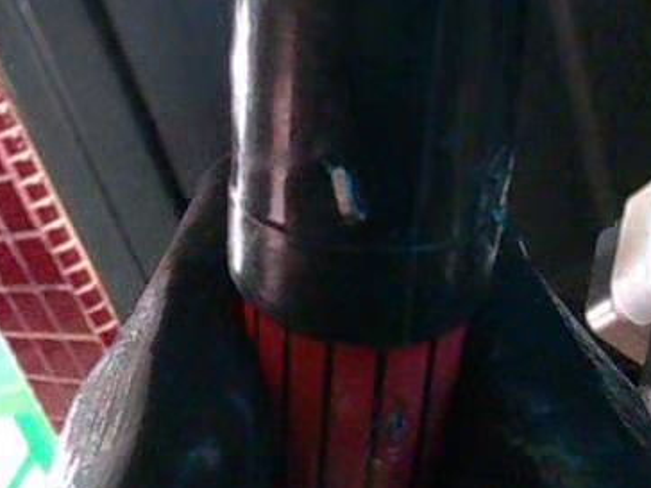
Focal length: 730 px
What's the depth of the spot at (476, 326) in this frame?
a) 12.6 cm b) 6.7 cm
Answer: b
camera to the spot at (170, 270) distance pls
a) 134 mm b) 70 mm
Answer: b
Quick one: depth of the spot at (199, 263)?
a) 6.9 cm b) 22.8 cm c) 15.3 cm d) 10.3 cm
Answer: a
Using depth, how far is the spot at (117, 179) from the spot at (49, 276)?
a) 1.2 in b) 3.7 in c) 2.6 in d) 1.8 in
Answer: b
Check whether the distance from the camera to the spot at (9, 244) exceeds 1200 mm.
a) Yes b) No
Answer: b
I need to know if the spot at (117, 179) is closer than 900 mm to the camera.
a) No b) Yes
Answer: b
